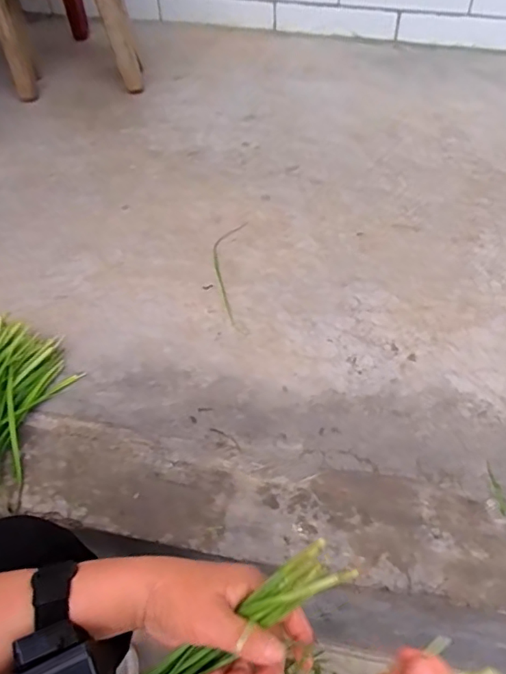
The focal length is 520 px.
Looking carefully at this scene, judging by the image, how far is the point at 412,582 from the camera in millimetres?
453

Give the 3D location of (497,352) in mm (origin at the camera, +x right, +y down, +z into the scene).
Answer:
(308, 20, 632)

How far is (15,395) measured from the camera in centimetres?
61.2

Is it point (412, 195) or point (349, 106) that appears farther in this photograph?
point (349, 106)

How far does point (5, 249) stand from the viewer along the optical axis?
2.684 ft

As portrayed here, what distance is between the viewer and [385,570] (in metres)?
0.46

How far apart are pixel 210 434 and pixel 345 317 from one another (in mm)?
247

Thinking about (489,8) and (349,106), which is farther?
(489,8)

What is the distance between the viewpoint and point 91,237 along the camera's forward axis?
818 mm

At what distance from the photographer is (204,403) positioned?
60.4cm

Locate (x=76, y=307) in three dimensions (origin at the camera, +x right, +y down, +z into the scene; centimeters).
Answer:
(-23.9, -3.8, 72.8)

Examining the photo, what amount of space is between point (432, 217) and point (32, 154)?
27.89 inches

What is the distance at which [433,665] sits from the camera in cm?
27.4

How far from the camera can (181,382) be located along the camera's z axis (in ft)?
2.06

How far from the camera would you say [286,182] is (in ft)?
2.94

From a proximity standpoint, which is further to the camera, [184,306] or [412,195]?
[412,195]

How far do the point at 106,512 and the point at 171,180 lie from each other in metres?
0.59

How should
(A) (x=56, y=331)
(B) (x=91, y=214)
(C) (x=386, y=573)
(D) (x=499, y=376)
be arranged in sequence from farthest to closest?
1. (B) (x=91, y=214)
2. (A) (x=56, y=331)
3. (D) (x=499, y=376)
4. (C) (x=386, y=573)

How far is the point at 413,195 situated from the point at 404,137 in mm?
162

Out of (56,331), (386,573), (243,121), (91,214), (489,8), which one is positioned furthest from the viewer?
(489,8)

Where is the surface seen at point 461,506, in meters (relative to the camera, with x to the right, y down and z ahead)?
(0.213, 0.173, 0.501)

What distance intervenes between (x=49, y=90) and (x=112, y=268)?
0.58 meters

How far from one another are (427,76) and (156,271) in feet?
2.65
